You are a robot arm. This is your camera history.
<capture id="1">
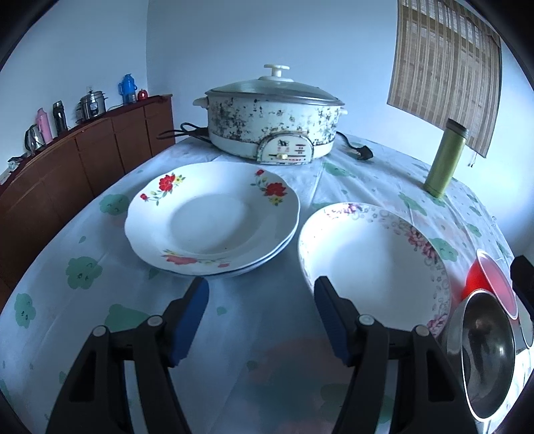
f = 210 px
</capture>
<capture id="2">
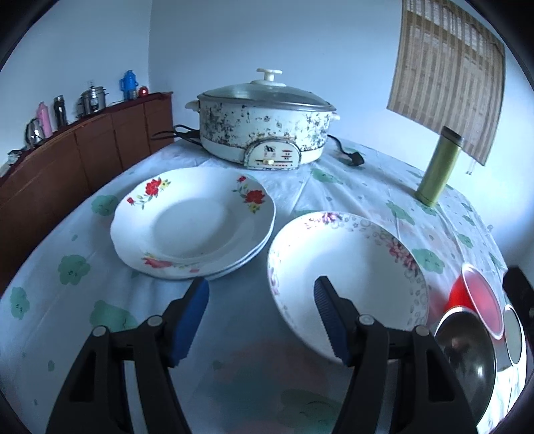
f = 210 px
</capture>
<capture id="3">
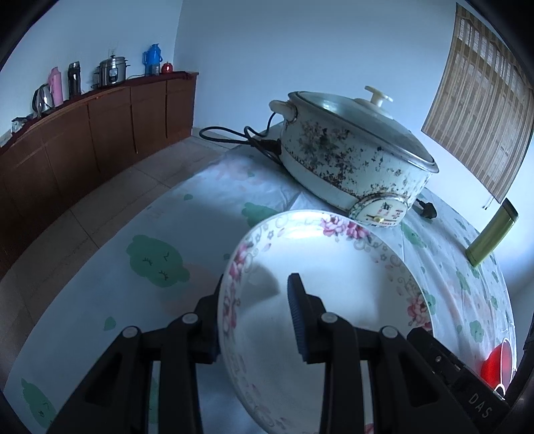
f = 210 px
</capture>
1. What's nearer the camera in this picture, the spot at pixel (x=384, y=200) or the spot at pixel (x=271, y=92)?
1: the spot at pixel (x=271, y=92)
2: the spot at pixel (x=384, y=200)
2
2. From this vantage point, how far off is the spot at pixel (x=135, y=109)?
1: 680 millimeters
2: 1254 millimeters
2
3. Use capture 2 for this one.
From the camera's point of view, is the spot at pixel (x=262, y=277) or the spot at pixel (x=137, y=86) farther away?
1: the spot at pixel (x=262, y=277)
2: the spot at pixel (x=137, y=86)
2
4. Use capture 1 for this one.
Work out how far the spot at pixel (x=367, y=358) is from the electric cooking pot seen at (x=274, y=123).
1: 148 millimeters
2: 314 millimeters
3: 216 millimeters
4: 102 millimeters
2
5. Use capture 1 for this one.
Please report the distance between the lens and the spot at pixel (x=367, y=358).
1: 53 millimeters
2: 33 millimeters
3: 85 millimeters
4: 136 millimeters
1
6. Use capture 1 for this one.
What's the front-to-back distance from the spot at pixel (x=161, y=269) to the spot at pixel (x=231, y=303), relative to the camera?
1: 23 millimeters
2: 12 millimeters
1
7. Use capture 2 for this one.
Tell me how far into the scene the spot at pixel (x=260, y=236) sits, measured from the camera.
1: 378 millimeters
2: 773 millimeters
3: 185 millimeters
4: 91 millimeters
3
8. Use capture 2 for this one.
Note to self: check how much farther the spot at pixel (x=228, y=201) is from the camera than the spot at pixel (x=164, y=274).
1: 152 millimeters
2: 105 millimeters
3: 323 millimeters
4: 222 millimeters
2
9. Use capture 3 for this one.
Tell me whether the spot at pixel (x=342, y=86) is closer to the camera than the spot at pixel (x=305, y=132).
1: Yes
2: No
2
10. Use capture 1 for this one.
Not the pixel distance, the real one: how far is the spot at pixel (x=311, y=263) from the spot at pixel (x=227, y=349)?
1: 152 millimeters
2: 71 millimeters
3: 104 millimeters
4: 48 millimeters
3
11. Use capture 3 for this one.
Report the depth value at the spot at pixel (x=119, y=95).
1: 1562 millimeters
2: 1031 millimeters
2
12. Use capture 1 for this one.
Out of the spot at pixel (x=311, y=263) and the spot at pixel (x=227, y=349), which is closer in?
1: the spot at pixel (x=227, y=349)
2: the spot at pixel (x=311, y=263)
1
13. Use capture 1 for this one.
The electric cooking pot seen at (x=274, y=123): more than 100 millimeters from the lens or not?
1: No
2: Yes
2
